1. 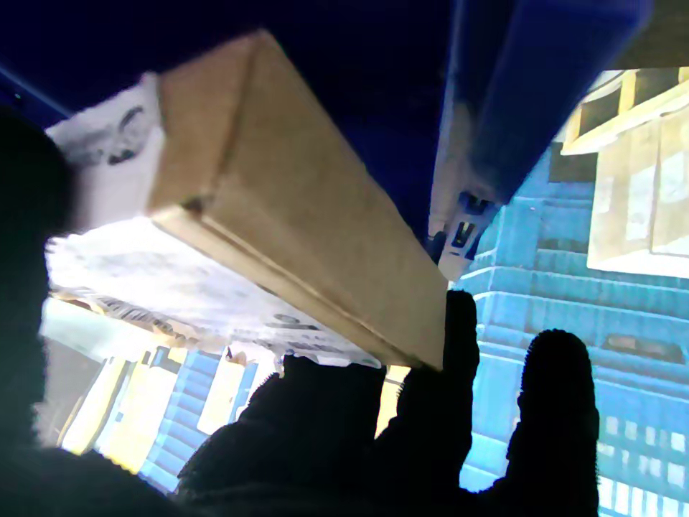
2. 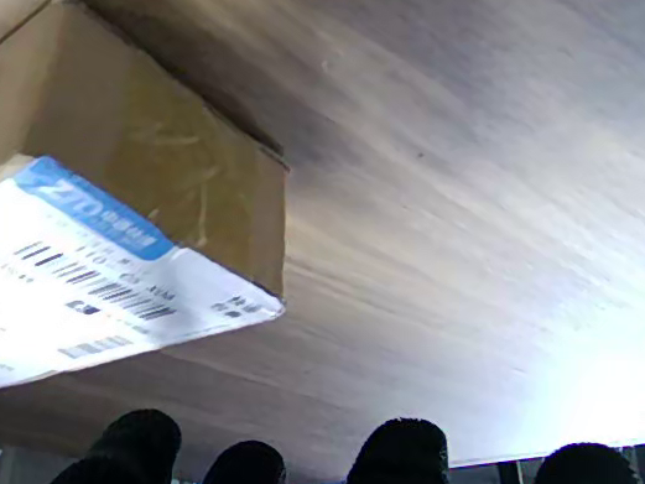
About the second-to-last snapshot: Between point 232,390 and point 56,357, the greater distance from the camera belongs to point 56,357.
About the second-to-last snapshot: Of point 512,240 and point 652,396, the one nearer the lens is point 652,396.
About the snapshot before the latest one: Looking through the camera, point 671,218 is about 0.244 meters away.
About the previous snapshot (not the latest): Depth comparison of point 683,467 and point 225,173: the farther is point 683,467.
